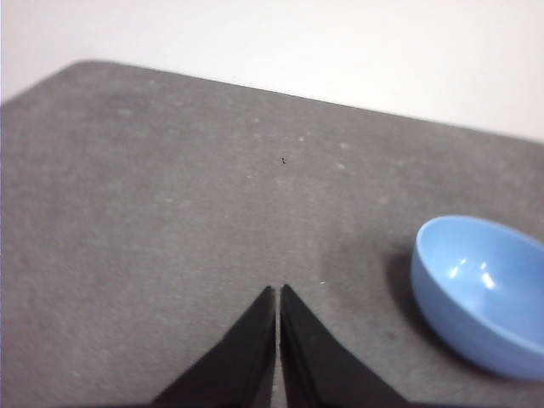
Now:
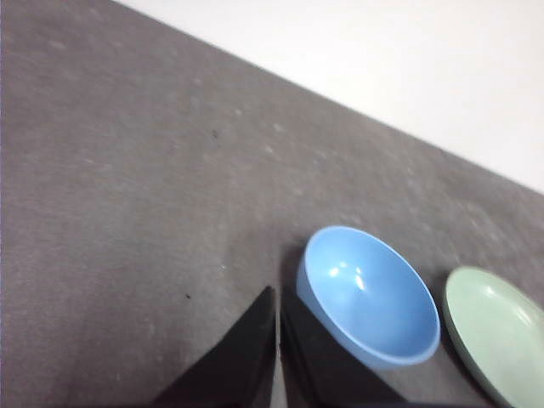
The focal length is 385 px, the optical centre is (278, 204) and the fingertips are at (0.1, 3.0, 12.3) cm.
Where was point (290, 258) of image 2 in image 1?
[394, 267]
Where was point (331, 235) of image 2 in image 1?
[440, 226]
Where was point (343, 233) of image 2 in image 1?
[455, 222]
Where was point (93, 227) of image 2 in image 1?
[182, 258]
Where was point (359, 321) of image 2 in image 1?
[503, 318]
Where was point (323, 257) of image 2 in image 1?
[439, 253]
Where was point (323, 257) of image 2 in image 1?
[439, 252]
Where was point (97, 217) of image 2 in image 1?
[184, 248]
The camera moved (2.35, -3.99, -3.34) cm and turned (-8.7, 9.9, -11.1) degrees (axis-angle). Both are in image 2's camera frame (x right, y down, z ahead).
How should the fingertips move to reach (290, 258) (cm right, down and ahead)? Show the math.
Match in image 1: (394, 267)
Lens distortion: small
With the camera's turn undone = (394, 267) rotated by (8.7, -9.9, 11.1) degrees = (315, 221)
Disparity in y = 221 − 258 = -37 px
Pixels from centre = 221 − 204 = 17 px
Depth = (focal length × move down − pixels from centre × move ahead) / disparity = (385 × (-3.99) − 17 × (-3.34)) / (-37) = (-1536.15 − (-56.78)) / (-37) = -1479.37 / (-37) = 40.0 cm
Right of the camera = (x − centre x) × depth / focal length = (290 − 278) × 40.0 / 385 = 1.2 cm
Down from the camera = (y − centre y) × depth / focal length = (258 − 204) × 40.0 / 385 = 5.6 cm
Offset = (right, down, depth) − fingertips = (1.2, 5.6, 40.0) − (0.1, 3.0, 12.3) = (1.1, 2.6, 27.7) cm
Between the fingers? no
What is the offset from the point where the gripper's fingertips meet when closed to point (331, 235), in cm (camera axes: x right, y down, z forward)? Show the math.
Match in image 1: (440, 226)
Lens distortion: small
With the camera's turn undone = (440, 226) rotated by (8.7, -9.9, 11.1) degrees = (365, 191)
Disparity in y = 191 − 235 = -44 px
Pixels from centre = 191 − 204 = -13 px
Depth = (focal length × move down − pixels from centre × move ahead) / disparity = (385 × (-3.99) − (-13) × (-3.34)) / (-44) = (-1536.15 − 43.42) / (-44) = -1579.57 / (-44) = 35.9 cm
Right of the camera = (x − centre x) × depth / focal length = (331 − 278) × 35.9 / 385 = 4.9 cm
Down from the camera = (y − centre y) × depth / focal length = (235 − 204) × 35.9 / 385 = 2.9 cm
Offset = (right, down, depth) − fingertips = (4.9, 2.9, 35.9) − (0.1, 3.0, 12.3) = (4.8, -0.1, 23.6) cm
Between the fingers? no
